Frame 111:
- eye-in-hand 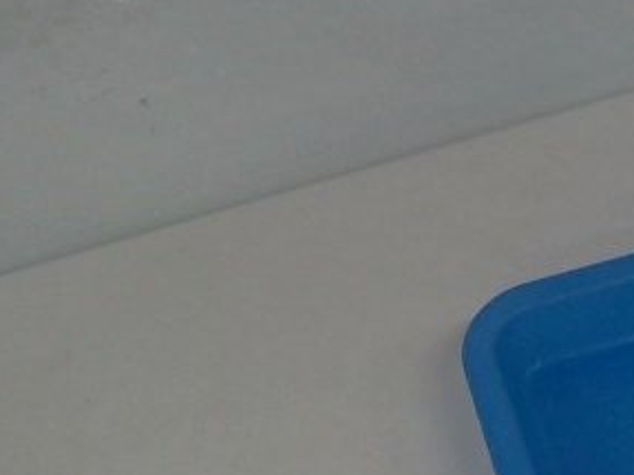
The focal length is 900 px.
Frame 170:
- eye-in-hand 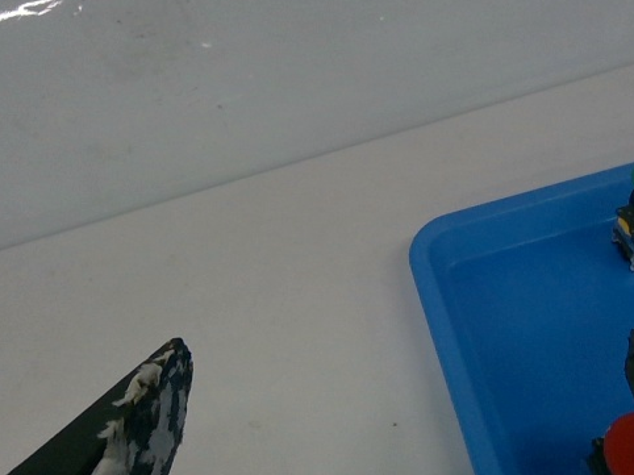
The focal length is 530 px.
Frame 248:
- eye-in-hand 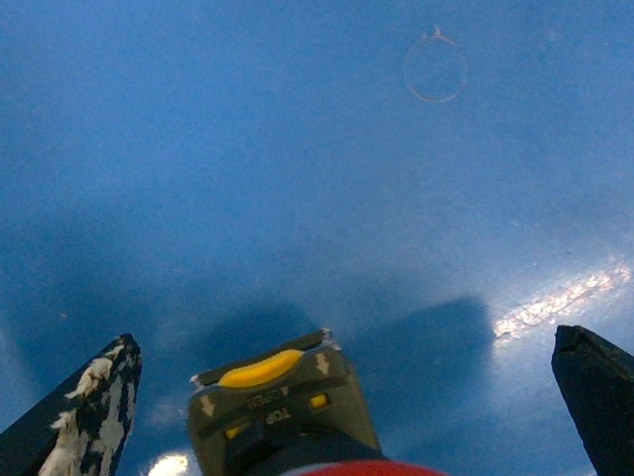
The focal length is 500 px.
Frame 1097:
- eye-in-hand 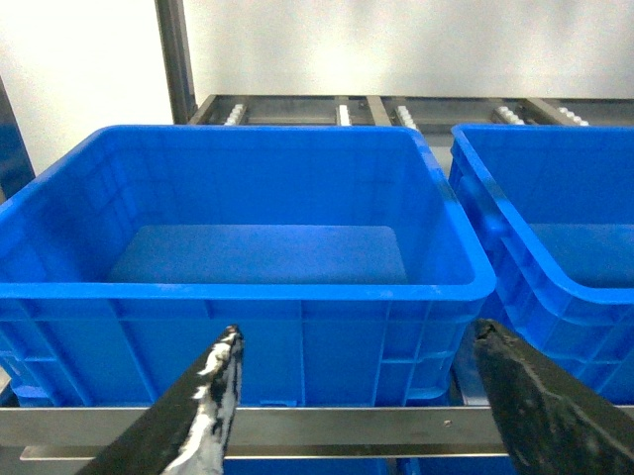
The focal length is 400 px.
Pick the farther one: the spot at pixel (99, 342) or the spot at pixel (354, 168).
The spot at pixel (354, 168) is the farther one.
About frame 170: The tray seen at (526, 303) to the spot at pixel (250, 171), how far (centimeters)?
29.9 cm
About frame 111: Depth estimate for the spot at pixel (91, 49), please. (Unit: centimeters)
Estimated at 49.2 cm.
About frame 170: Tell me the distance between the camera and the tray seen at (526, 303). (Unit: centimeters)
Approximately 34.6 cm.
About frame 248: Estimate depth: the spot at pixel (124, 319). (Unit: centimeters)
I'd say 11.0 cm.
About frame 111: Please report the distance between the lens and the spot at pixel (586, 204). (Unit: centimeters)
That's 45.2 cm.
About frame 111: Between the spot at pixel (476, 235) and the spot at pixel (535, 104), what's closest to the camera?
Should be the spot at pixel (476, 235).
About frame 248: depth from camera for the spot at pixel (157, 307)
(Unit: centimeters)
About 11.0 cm.
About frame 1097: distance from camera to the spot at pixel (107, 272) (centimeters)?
It's 51.8 cm away.
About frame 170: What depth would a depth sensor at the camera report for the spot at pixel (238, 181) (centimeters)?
The camera is 52.1 cm from the spot at pixel (238, 181).
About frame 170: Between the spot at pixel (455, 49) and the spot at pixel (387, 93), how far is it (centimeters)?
7.5 cm
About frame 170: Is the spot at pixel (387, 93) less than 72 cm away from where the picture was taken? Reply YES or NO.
YES
